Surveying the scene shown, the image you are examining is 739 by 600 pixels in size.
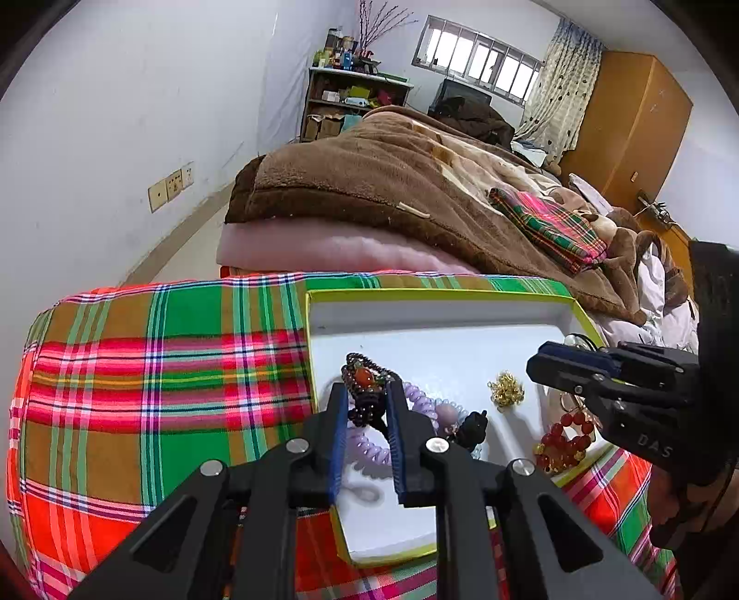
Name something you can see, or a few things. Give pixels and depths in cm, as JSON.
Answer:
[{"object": "orange stone", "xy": [364, 381], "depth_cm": 14.8}, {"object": "bed", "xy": [392, 184], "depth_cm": 33.6}, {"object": "folded plaid cloth", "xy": [550, 225], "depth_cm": 54.0}]

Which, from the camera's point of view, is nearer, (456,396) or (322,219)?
(456,396)

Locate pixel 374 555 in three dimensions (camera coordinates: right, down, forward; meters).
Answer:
(0.004, 0.114, 0.101)

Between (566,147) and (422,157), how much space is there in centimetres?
233.7

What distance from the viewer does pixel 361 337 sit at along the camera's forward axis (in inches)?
7.71

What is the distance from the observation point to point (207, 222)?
1055 mm

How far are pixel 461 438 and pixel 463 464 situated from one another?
8.1cm

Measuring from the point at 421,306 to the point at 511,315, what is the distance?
0.330 feet

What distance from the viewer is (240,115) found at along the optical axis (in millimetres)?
969

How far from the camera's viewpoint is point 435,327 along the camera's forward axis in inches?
8.55

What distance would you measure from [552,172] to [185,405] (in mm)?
2614

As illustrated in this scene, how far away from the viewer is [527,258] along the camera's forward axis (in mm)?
461

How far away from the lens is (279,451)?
0.08 m

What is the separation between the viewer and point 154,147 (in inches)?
22.76

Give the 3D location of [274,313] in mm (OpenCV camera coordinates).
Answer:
(-64, -3, 193)

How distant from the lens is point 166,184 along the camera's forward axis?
0.71 m

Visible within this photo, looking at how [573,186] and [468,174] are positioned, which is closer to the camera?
[468,174]

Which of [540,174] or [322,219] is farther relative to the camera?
[540,174]
